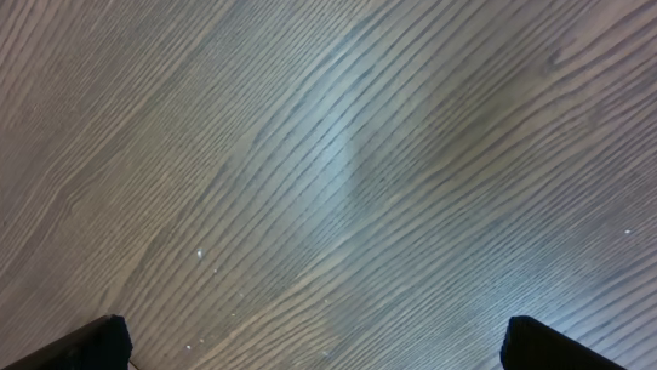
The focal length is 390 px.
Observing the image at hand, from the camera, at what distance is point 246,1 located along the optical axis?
0.320 metres

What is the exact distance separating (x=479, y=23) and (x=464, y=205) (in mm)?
139

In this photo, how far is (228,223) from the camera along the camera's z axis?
0.359 metres

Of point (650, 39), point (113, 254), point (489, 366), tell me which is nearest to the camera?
point (650, 39)

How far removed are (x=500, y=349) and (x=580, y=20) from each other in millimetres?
266

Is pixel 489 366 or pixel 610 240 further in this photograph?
pixel 489 366

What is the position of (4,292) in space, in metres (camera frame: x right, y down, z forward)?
(-0.363, 0.121, 0.416)

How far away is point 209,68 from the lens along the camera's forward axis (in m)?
0.335

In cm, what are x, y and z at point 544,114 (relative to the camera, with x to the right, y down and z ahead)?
(16.2, -5.3, 30.3)

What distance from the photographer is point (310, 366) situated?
373mm

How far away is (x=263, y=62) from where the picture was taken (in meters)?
0.327

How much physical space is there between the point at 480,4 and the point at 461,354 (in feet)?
0.942

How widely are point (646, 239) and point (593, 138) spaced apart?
0.089 meters

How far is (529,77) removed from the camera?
0.983 ft

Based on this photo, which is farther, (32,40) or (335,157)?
(32,40)

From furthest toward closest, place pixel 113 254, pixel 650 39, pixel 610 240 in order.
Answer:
pixel 113 254, pixel 610 240, pixel 650 39

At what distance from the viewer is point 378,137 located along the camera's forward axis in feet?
1.064

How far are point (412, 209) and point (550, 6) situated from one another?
17.7cm

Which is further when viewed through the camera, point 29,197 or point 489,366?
point 29,197

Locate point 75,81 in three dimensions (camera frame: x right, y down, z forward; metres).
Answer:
(-0.237, -0.096, 0.357)

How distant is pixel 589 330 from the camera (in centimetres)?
32.6

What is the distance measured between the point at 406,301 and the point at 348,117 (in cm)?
16.7

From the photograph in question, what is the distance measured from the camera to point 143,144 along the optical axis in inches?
14.07
